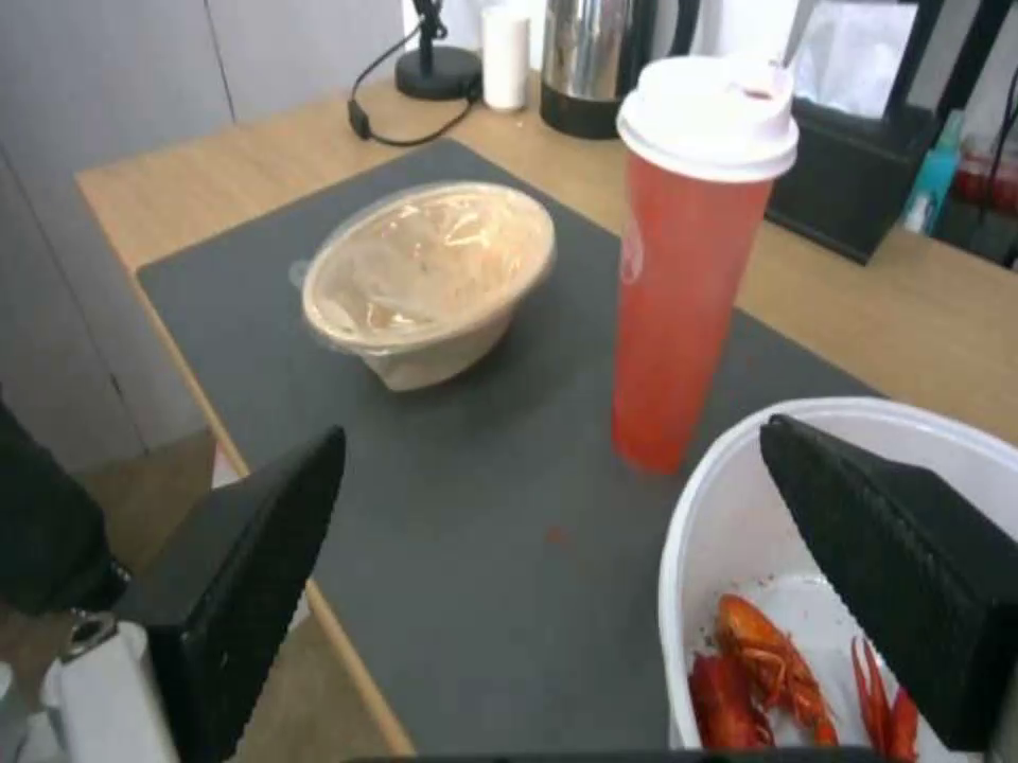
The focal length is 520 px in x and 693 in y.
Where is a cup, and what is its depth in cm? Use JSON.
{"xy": [708, 130], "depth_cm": 24.3}
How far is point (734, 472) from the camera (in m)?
0.260
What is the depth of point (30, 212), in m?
1.053
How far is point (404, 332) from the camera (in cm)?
35.0
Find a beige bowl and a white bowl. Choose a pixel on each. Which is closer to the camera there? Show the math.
Beige bowl: pixel (415, 287), depth ≈ 44.3 cm
White bowl: pixel (733, 536), depth ≈ 27.6 cm
Compare the depths: 27.6 < 44.3
Answer: white bowl
